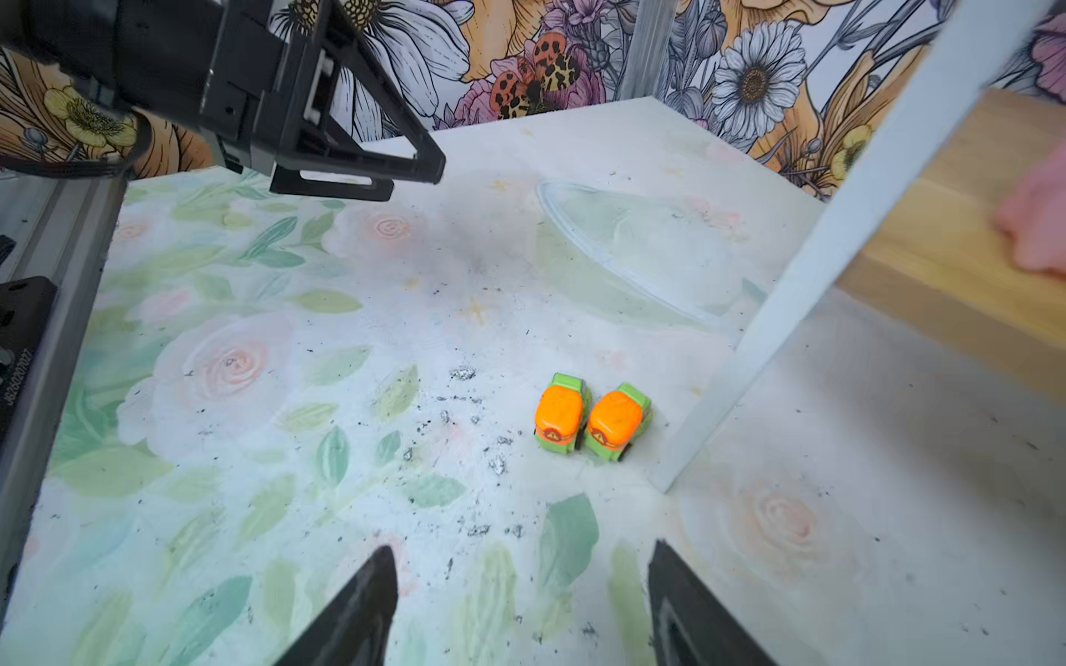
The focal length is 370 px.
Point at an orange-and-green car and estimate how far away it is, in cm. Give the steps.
Position in the image: (619, 417)
Edges: (597, 404), (634, 436)
Span in pixels = √((634 - 597)² + (436 - 404)²) = 49 px
Real span ≈ 2.6 cm
Distance = focal length × real span / span in pixels = 370 × 2.6 / 49 = 19.6 cm
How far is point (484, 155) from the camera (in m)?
0.46
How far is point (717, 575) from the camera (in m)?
0.20
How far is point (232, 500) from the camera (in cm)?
21.2
